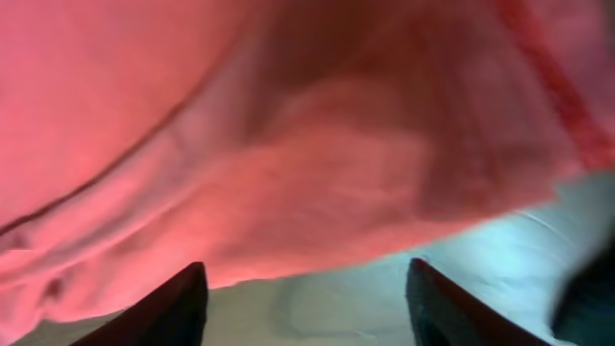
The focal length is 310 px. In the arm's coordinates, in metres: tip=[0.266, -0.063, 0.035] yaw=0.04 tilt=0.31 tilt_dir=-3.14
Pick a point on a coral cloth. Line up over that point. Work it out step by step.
Coral cloth: at (272, 138)
Where the gripper would land: (339, 209)
Offset right in the image ≈ -0.030 m
Offset up in the image ≈ 0.029 m
Image right, in the arm's axes = (cos(yaw), sin(yaw)) = (cos(0.04), sin(0.04)) = (0.999, 0.040)
Image up, in the arm's axes = (-sin(yaw), cos(yaw)) = (-0.040, 0.999)
Move = offset right × image right + offset up × image up = -0.030 × (0.999, 0.040) + 0.029 × (-0.040, 0.999) = (-0.031, 0.028) m
Goal = tip + move = (0.266, -0.063) + (-0.031, 0.028) = (0.235, -0.035) m
Distance to move = √((-0.031)² + 0.028²) = 0.042 m
Lined up before moving (within 0.02 m)? 0.042 ≥ 0.02, so no
